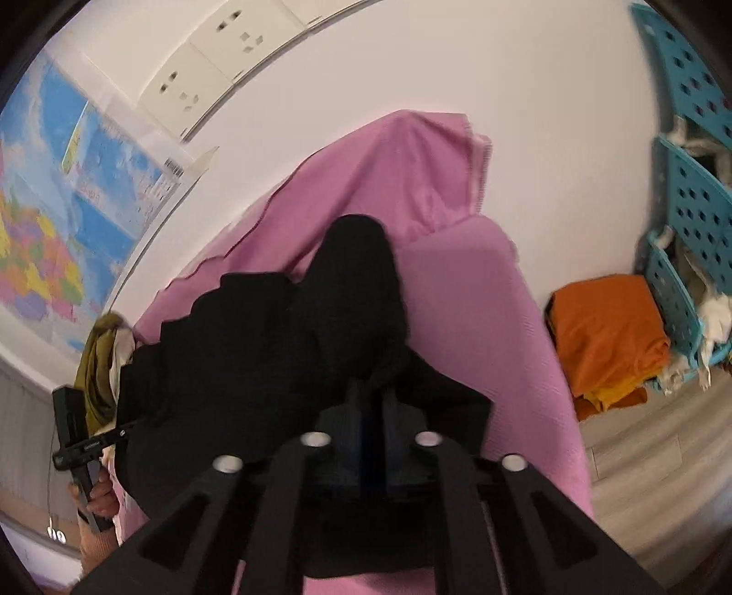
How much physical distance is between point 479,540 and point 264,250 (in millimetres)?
326

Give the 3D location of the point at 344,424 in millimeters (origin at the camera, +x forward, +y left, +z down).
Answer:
(87, 7, 36)

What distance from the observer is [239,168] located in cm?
25.8

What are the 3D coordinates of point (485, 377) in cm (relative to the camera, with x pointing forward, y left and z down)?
(13.5, -6.2, 3.3)

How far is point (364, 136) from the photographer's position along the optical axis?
235 millimetres

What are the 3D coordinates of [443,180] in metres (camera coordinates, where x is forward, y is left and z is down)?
(0.262, -0.081, -0.137)

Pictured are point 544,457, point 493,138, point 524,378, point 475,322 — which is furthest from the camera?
point 493,138

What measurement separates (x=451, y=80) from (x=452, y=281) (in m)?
0.207

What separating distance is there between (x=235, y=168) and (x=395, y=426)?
0.301 m

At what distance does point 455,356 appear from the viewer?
0.150 metres

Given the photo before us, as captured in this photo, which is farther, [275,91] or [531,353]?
[275,91]

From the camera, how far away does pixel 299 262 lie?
31.6 centimetres

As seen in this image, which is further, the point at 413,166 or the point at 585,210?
the point at 585,210

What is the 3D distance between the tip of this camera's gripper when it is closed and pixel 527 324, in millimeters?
93

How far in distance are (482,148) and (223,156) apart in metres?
0.271

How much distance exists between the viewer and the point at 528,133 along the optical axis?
0.759ft

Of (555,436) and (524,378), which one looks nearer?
(555,436)

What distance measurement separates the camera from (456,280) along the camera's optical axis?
6.80 inches

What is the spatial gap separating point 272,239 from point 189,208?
0.409 feet

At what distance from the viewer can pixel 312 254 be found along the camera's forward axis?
0.307m

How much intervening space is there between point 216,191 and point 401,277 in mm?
243

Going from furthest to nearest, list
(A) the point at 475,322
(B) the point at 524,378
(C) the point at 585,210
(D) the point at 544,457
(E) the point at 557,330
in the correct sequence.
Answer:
(E) the point at 557,330, (C) the point at 585,210, (A) the point at 475,322, (B) the point at 524,378, (D) the point at 544,457

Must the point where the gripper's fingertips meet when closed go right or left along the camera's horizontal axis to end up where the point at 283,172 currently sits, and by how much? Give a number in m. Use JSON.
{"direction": "left", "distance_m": 0.090}

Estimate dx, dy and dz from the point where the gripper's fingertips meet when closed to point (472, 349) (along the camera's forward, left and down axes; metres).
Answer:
(0.017, -0.057, -0.016)

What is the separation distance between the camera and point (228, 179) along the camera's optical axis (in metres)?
0.267

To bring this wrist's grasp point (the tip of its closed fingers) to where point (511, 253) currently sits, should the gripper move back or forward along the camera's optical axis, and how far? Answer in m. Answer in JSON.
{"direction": "forward", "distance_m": 0.040}

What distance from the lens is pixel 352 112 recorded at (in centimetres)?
22.4
